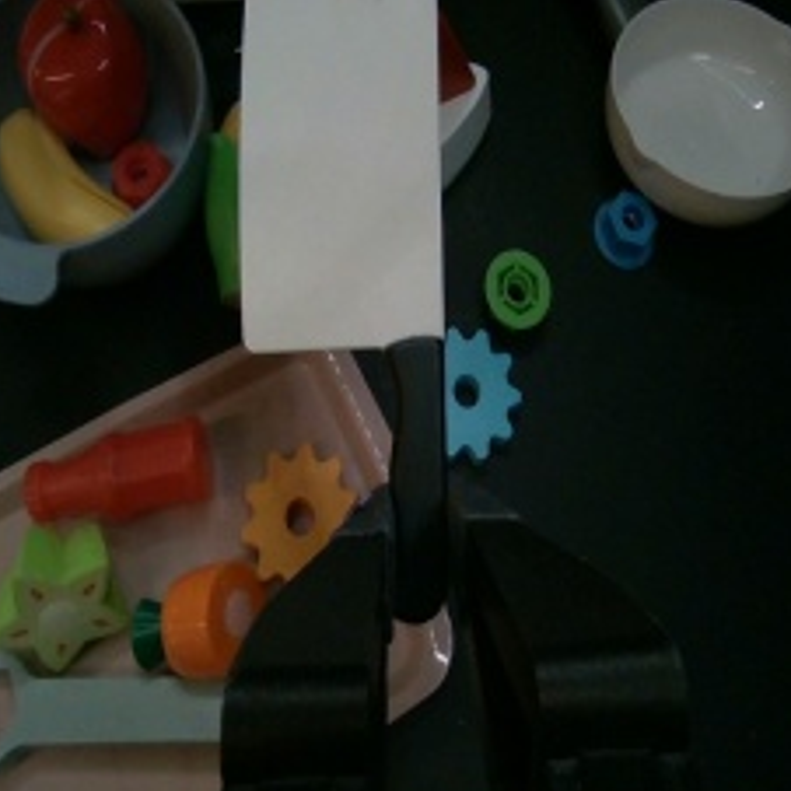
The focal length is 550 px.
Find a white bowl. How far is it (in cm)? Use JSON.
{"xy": [726, 103], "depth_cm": 33.2}
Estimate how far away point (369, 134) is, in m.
0.116
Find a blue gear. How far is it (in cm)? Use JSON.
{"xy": [474, 390], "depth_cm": 29.3}
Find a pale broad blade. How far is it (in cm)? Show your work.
Pixel: (330, 166)
Edges: (239, 175), (439, 175)
Apparent size = 439 - 239 = 200 px
Physical size ≈ 4.2 cm
Distance = focal length * physical size / apparent size = 550 * 4.2 / 200 = 11.6 cm
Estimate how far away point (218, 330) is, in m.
0.299
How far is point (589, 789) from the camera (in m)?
0.070
